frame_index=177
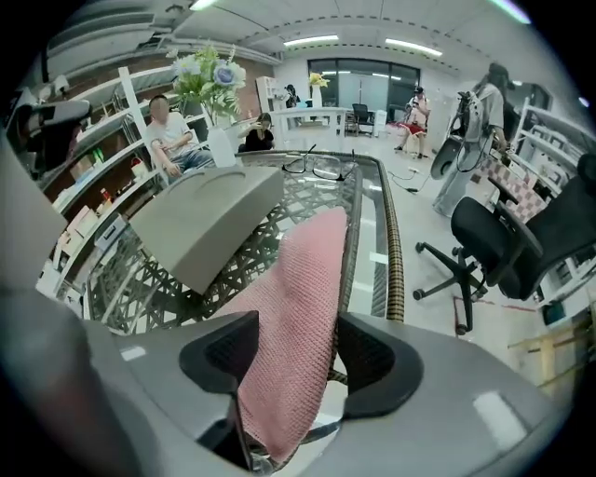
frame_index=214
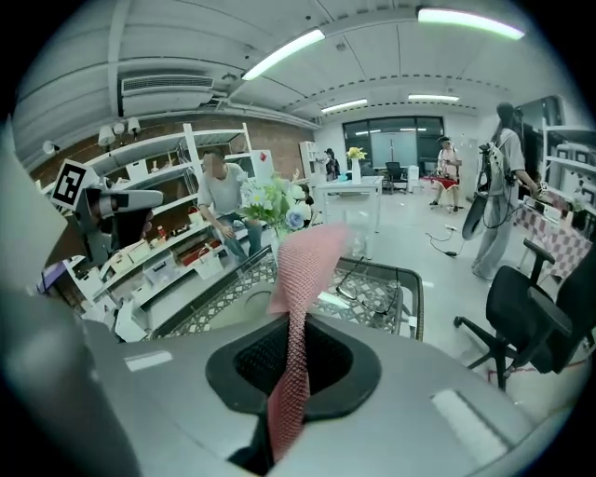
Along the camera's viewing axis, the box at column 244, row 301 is 33 centimetres out.
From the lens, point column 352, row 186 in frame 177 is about 25 centimetres away.
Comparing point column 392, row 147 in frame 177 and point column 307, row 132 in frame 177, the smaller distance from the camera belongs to point column 307, row 132 in frame 177.
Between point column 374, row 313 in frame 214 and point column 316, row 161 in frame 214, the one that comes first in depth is point column 374, row 313 in frame 214.
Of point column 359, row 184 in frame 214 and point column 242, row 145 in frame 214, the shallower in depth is point column 359, row 184 in frame 214.
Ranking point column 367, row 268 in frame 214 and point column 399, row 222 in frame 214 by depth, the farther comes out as point column 399, row 222 in frame 214.
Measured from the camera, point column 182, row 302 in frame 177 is 14 centimetres away.
